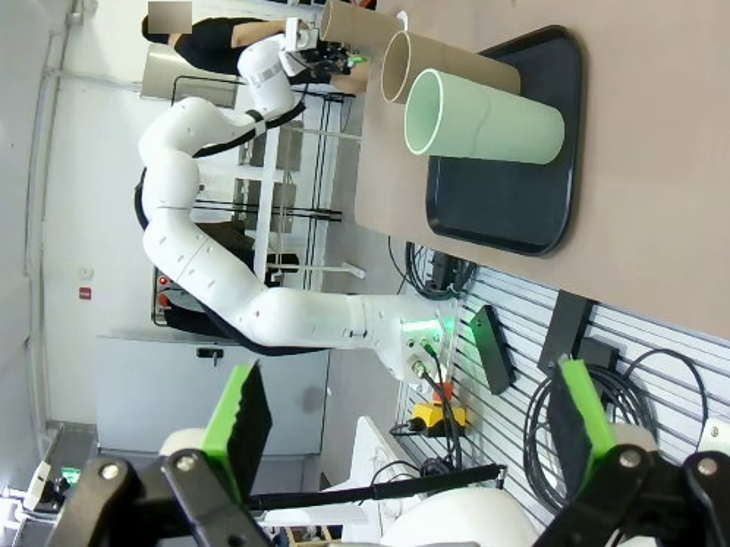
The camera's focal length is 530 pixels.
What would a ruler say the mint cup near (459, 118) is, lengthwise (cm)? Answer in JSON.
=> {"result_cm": 17.3}
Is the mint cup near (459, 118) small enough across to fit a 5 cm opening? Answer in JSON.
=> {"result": false}
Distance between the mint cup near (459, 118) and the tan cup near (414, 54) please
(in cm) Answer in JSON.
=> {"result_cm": 12.0}
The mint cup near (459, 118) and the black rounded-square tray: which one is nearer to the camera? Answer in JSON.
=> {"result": "mint cup"}
